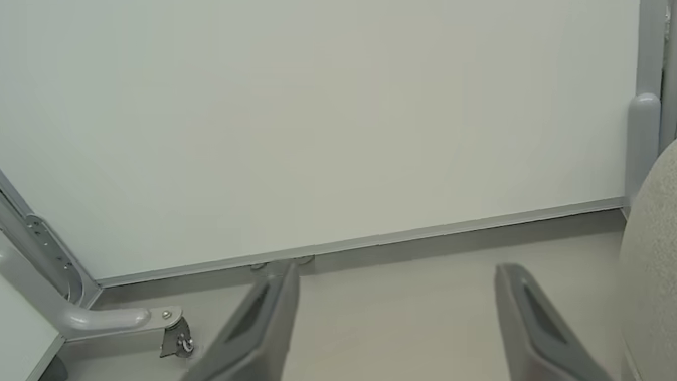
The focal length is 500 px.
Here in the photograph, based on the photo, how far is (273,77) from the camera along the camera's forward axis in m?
0.681

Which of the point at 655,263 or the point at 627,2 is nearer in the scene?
the point at 655,263

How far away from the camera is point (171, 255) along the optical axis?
2.900 feet

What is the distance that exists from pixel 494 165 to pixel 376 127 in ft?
0.583

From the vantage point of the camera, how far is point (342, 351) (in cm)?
71.9

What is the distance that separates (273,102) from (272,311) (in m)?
0.627

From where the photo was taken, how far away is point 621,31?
58.5cm

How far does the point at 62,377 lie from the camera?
0.861m

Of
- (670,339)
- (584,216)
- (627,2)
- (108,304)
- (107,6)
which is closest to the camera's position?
(670,339)

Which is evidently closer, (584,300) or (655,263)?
(655,263)

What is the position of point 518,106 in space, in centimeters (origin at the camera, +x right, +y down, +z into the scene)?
(23.9, -11.2, 65.1)

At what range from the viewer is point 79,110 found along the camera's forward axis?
2.450ft

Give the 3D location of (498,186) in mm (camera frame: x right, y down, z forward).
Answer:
(237, -6, 718)

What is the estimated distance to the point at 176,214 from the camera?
32.77 inches

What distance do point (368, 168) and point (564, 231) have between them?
34.5 centimetres

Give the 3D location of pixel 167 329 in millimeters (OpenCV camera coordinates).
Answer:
(-271, 222, 793)

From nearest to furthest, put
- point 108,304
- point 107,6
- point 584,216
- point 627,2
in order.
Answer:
1. point 627,2
2. point 107,6
3. point 584,216
4. point 108,304

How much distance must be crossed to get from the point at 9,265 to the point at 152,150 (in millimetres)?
270

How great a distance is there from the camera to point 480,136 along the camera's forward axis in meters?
0.681

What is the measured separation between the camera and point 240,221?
2.695 ft

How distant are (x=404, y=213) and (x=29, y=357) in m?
0.617

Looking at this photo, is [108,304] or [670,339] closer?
[670,339]

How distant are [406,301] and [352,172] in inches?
8.66
